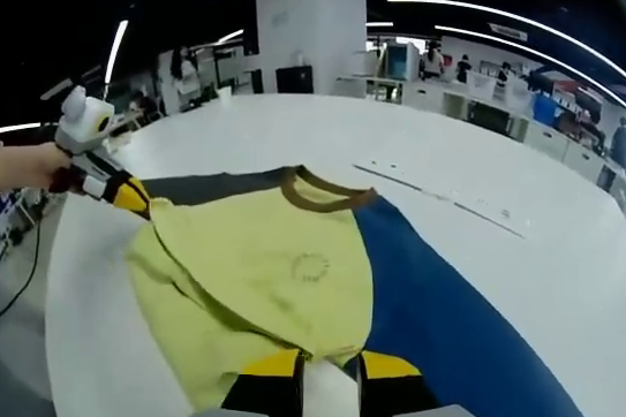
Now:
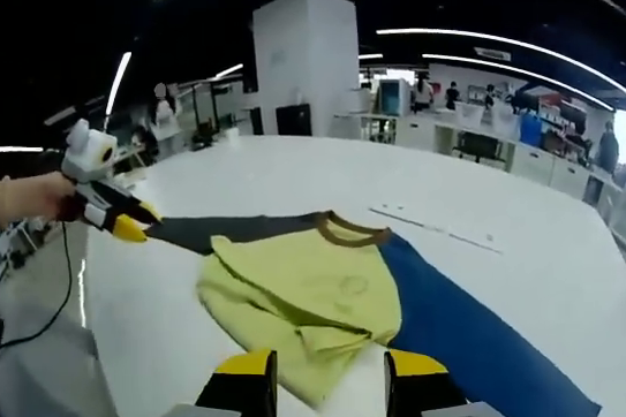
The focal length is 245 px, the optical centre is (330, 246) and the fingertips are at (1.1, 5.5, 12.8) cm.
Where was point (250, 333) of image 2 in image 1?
[167, 321]
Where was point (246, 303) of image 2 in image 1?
[169, 284]
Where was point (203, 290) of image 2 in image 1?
[130, 266]
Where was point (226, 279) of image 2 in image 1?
[154, 252]
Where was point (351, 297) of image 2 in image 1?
[301, 284]
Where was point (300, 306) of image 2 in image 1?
[215, 296]
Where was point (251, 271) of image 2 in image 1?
[179, 243]
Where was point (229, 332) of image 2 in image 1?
[148, 318]
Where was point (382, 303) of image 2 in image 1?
[349, 293]
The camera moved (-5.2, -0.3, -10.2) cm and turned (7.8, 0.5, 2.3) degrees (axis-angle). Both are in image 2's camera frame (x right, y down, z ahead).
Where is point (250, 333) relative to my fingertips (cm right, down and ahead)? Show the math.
Same point in image 1: (167, 321)
Lens distortion: too large to triangulate
Depth ≈ 26.4 cm
Right of the camera ≈ -9.4 cm
Down from the camera ≈ 10.3 cm
From the fingertips = (right, down, depth) - fingertips = (-9.4, 10.3, 26.4) - (1.1, 5.5, 12.8) = (-10.5, 4.8, 13.6) cm
Between the fingers? no
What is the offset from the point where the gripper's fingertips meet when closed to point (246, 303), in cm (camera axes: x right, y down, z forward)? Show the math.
Same point in image 1: (169, 284)
Lens distortion: too large to triangulate
Depth ≈ 30.2 cm
Right of the camera ≈ -11.1 cm
Down from the camera ≈ 7.6 cm
From the fingertips = (right, down, depth) - fingertips = (-11.1, 7.6, 30.2) - (1.1, 5.5, 12.8) = (-12.2, 2.1, 17.4) cm
Between the fingers? no
